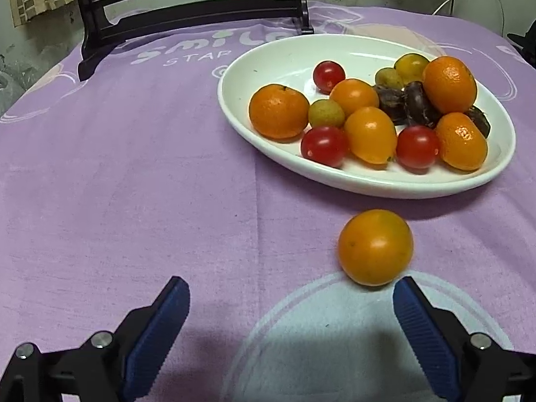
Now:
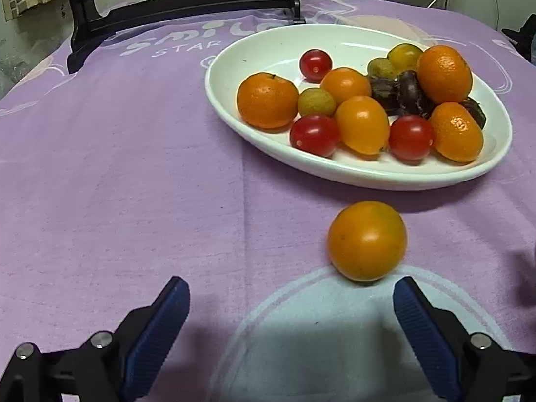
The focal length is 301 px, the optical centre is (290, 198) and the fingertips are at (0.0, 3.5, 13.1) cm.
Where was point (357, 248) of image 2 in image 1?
[366, 254]
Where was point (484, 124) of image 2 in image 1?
[488, 133]
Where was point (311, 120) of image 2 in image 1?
[321, 131]
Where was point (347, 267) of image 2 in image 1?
[357, 272]
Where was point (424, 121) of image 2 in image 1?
[430, 131]
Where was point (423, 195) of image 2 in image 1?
[429, 203]
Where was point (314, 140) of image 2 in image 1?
[324, 150]
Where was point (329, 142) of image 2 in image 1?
[338, 152]
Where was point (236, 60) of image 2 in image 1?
[248, 71]
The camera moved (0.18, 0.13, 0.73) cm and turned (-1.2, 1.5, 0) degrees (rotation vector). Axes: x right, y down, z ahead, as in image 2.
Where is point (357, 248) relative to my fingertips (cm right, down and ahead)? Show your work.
In image 1: (366, 254)
Lens distortion: small
Without the rotation = (366, 254) rotated by (1.2, -1.5, 0) degrees = (357, 247)
Parallax in y = 247 - 248 = -1 px, too small to triangulate
Depth by eye ≈ 12.5 cm
Right of the camera = (x - centre x) × depth / focal length = (357 - 290) × 12.5 / 301 = 2.8 cm
Down from the camera = (y - centre y) × depth / focal length = (248 - 198) × 12.5 / 301 = 2.1 cm
Offset = (right, down, depth) - fingertips = (2.8, 2.1, 12.5) - (0.0, 3.5, 13.1) = (2.8, -1.4, -0.6) cm
Between the fingers? maybe
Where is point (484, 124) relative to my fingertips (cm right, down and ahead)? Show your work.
In image 1: (488, 133)
Lens distortion: too large to triangulate
Depth by eye ≈ 20.2 cm
Right of the camera ≈ 15.7 cm
Down from the camera ≈ -6.0 cm
Offset = (right, down, depth) - fingertips = (15.7, -6.0, 20.2) - (0.0, 3.5, 13.1) = (15.7, -9.5, 7.1) cm
Between the fingers? no
